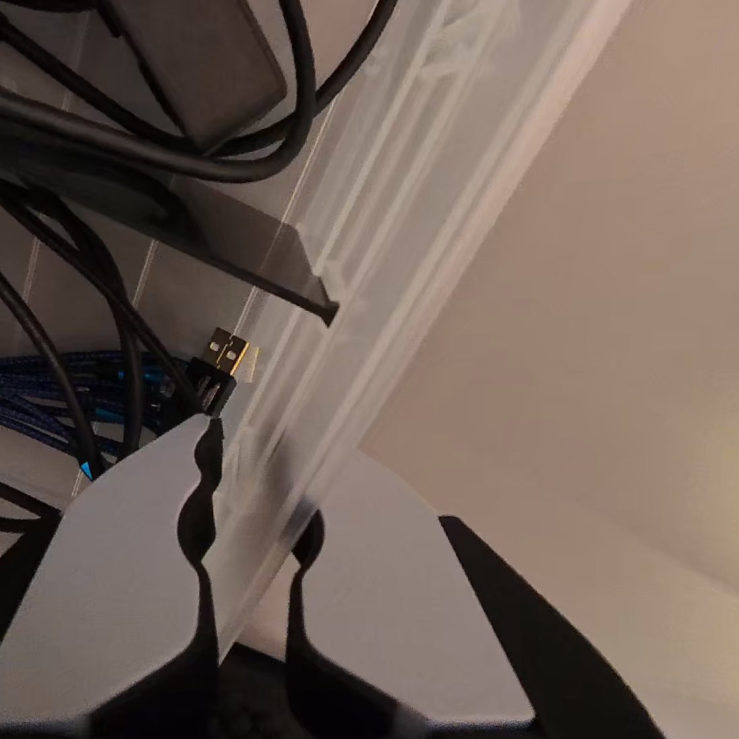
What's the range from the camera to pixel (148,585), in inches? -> 2.9 in.
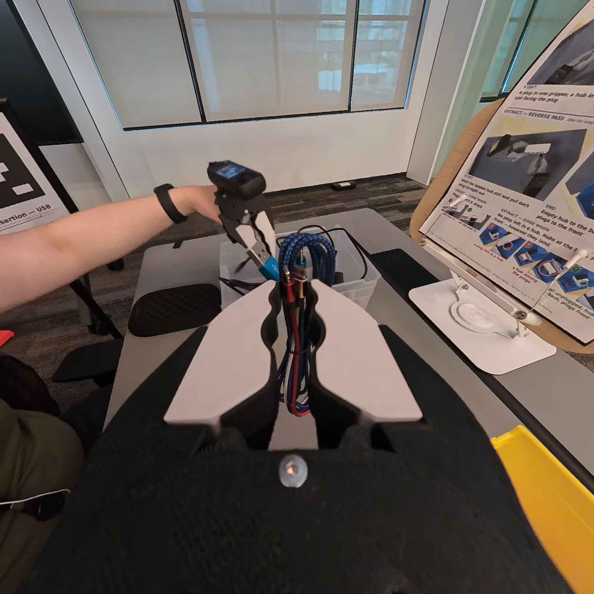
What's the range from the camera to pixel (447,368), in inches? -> 16.6 in.
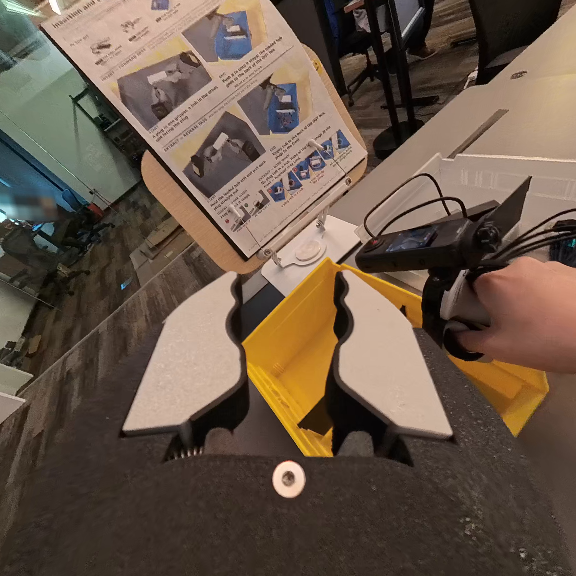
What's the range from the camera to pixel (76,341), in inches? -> 107.6 in.
